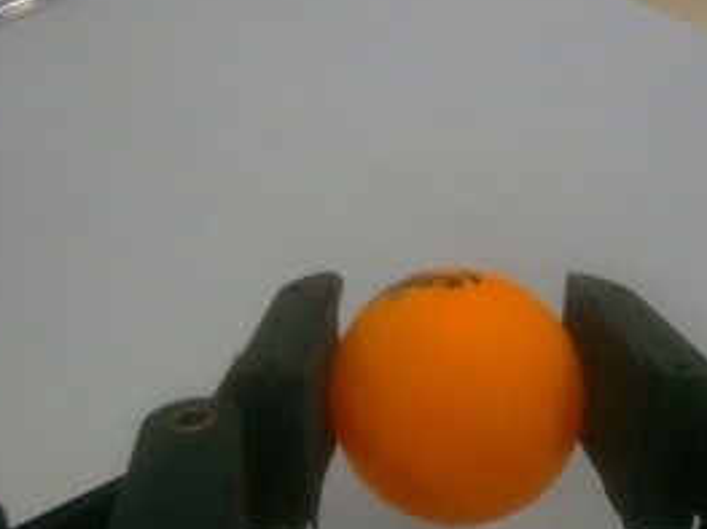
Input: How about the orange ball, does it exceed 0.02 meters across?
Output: Yep
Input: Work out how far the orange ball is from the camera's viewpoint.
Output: The depth is 0.072 meters.
